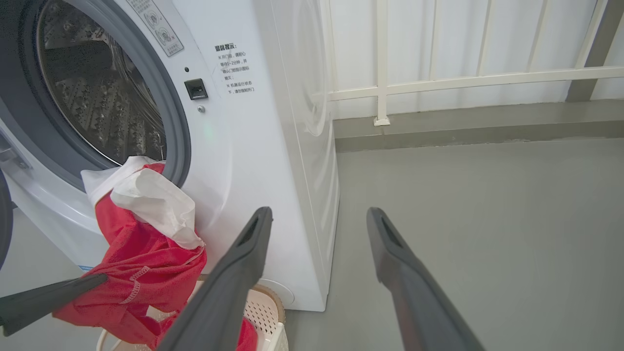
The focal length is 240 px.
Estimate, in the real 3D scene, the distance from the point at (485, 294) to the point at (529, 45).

~98.9 centimetres

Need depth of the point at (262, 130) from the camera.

I'd estimate 26.8 centimetres.

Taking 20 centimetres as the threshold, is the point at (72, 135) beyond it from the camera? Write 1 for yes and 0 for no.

1

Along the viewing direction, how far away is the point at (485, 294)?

Its depth is about 46.3 centimetres.

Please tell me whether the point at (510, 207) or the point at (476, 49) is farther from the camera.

the point at (476, 49)

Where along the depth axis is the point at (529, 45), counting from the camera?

Somewhere near 87.6 centimetres.

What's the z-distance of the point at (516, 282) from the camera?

Roughly 46.8 centimetres from the viewpoint.

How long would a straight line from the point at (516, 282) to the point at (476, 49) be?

Best guess: 88.1 centimetres.

